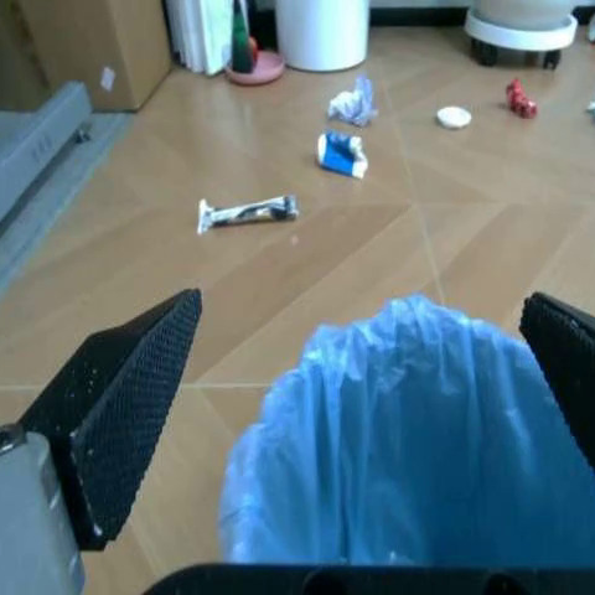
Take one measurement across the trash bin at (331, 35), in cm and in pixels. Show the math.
Actual size: about 32.5 cm
Edge pixels: (278, 35), (367, 35)
Apparent size = 367 - 278 = 89 px
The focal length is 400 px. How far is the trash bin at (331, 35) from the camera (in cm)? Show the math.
Depth = focal length * actual size / apparent size = 400 * 32.5 / 89 = 146.1 cm
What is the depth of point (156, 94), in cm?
131.1
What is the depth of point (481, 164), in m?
1.011
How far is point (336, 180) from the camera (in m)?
0.960
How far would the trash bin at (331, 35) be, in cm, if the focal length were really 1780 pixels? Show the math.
Depth = focal length * actual size / apparent size = 1780 * 32.5 / 89 = 650.0 cm
